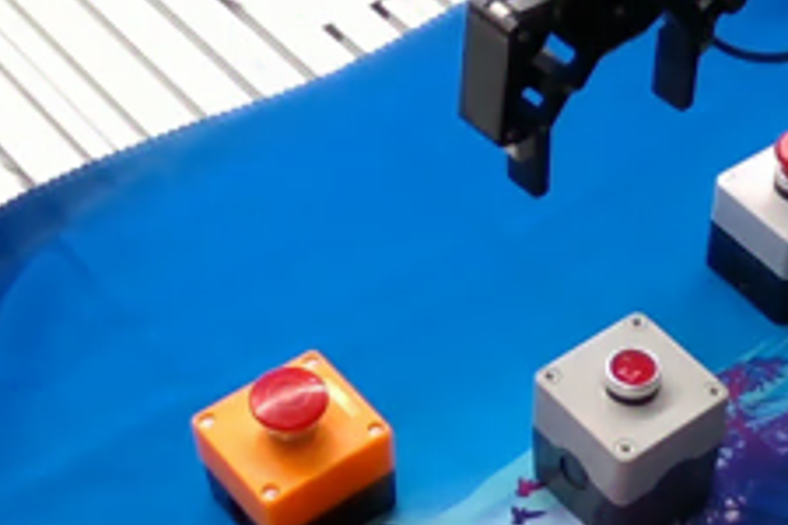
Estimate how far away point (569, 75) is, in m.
0.670
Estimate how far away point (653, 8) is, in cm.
69.1
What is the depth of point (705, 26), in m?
0.723
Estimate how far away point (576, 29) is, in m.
0.666
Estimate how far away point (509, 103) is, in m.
0.662
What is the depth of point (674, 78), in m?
0.754
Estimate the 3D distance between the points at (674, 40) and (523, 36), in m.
0.120
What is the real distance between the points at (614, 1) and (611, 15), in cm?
0.6
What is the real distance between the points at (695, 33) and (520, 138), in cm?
10.1
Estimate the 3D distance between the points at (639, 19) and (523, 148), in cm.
7.3
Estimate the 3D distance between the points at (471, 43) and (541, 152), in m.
0.064
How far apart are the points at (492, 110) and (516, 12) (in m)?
0.047
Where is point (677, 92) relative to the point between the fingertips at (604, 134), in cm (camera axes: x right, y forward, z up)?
3.5, 1.3, 2.2
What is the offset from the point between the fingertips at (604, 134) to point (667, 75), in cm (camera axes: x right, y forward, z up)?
3.0, 1.2, 3.0
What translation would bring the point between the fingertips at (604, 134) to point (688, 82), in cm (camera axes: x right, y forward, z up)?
3.9, 0.3, 2.5
